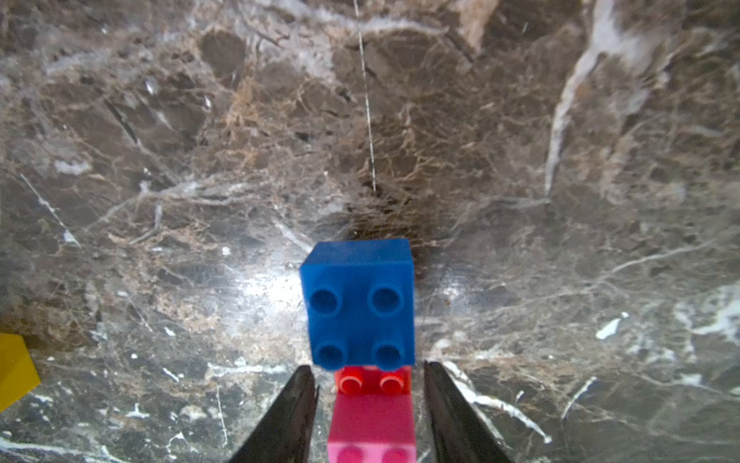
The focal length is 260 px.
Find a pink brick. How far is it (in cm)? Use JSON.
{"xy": [371, 435], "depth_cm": 8.9}
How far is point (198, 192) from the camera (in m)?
0.107
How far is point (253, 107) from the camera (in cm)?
9.6
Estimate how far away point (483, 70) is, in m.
0.087
